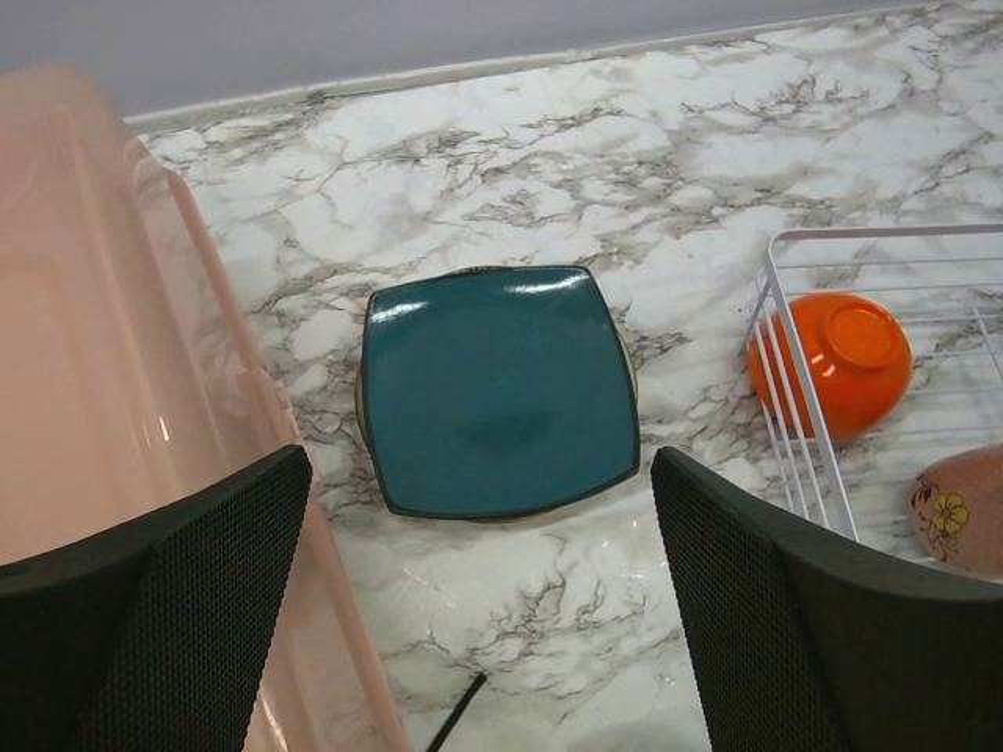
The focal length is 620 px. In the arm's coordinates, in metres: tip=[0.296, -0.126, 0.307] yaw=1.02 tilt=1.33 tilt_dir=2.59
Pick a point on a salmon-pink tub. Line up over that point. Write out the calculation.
Salmon-pink tub: pixel (137, 387)
Where the gripper would land: (487, 600)
Offset right in the picture ≈ -0.139 m
Offset up in the picture ≈ 0.057 m
Picture right, in the arm's axes = (cos(yaw), sin(yaw)) = (cos(1.02), sin(1.02)) = (0.523, 0.852)
Picture up, in the arm's axes = (-sin(yaw), cos(yaw)) = (-0.852, 0.523)
Move = offset right · picture right + offset up · picture up = -0.139 · (0.523, 0.852) + 0.057 · (-0.852, 0.523) = (-0.121, -0.089) m
Target = tip + move = (0.296, -0.126) + (-0.121, -0.089) = (0.175, -0.215) m
Length of the move = √((-0.121)² + (-0.089)²) = 0.150 m
Lined up before the move (within 0.02 m)? 0.150 ≥ 0.02, so no
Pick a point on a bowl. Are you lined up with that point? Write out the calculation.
Bowl: pixel (858, 353)
Where the gripper would land: (487, 600)
Offset right in the picture ≈ 0.242 m
Offset up in the picture ≈ 0.144 m
Picture right, in the arm's axes = (cos(yaw), sin(yaw)) = (cos(1.02), sin(1.02)) = (0.523, 0.852)
Picture up, in the arm's axes = (-sin(yaw), cos(yaw)) = (-0.852, 0.523)
Move = offset right · picture right + offset up · picture up = 0.242 · (0.523, 0.852) + 0.144 · (-0.852, 0.523) = (0.004, 0.281) m
Target = tip + move = (0.296, -0.126) + (0.004, 0.281) = (0.300, 0.155) m
Length of the move = √(0.004² + 0.281²) = 0.281 m
Lined up (within 0.02 m)? 0.281 ≥ 0.02, so no
